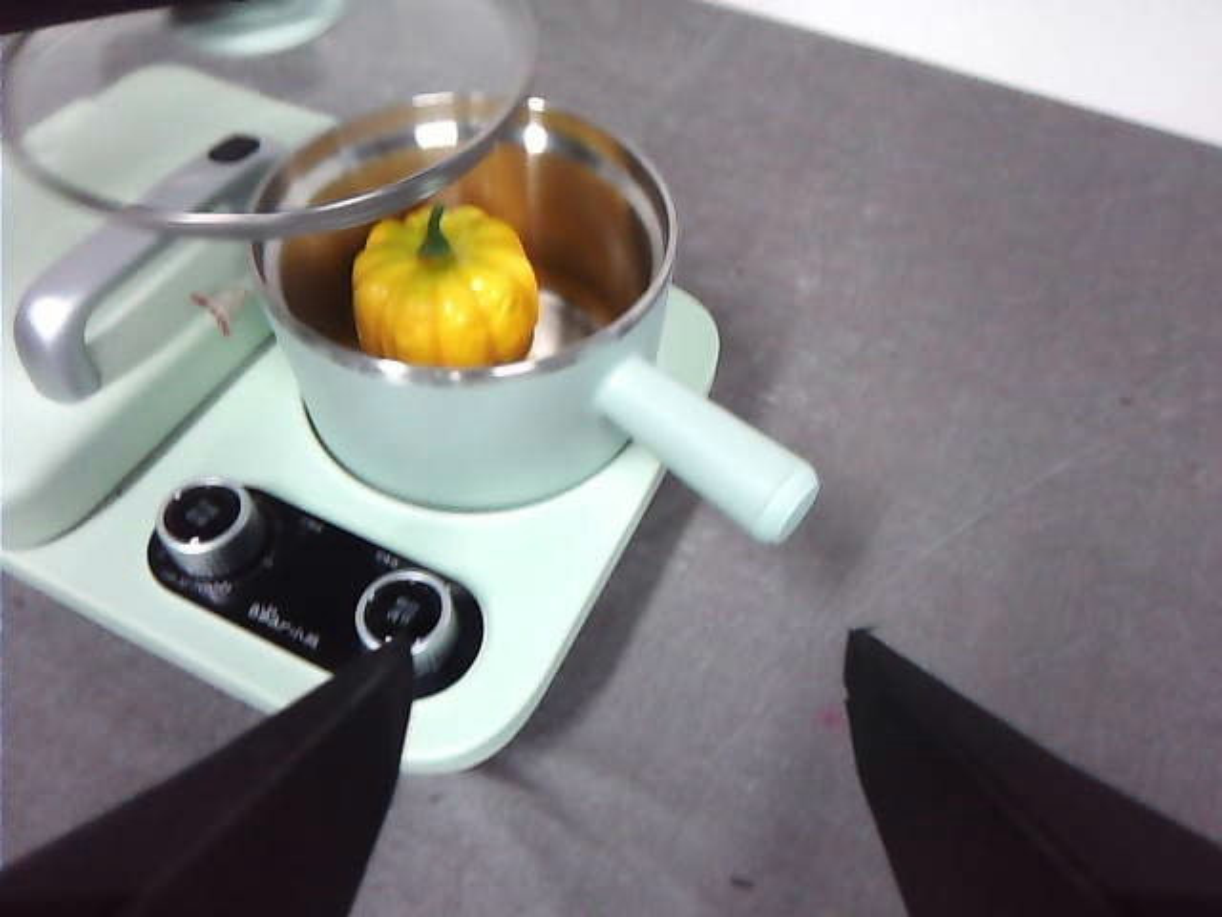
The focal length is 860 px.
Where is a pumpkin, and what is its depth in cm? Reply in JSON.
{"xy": [445, 289], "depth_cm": 34.8}
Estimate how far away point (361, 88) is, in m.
0.59
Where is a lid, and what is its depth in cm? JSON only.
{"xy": [268, 115], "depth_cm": 43.8}
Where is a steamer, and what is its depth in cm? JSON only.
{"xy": [476, 430], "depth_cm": 30.1}
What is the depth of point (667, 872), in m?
0.32
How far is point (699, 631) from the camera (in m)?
0.38
